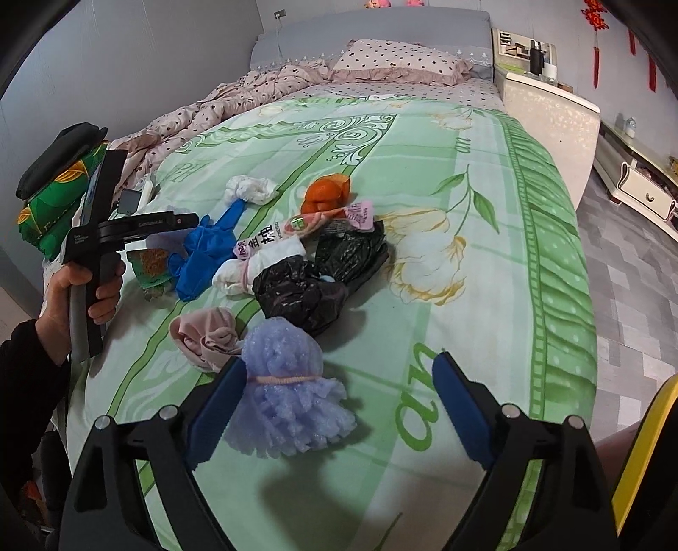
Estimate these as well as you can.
Checking: how far is the surface at (199, 94) from my camera right now (centimeters)? Digits only.
Answer: 139.7
Which one is deeper in the image, the surface at (326, 295) or the surface at (205, 204)?
Answer: surface at (205, 204)
Is the surface at (462, 119) less than 57 cm away from where the picture was taken?
Answer: Yes.
Next: depth of the surface at (418, 132) minus depth of the surface at (446, 304). (in centimeters) Digits only.
Answer: 19.7
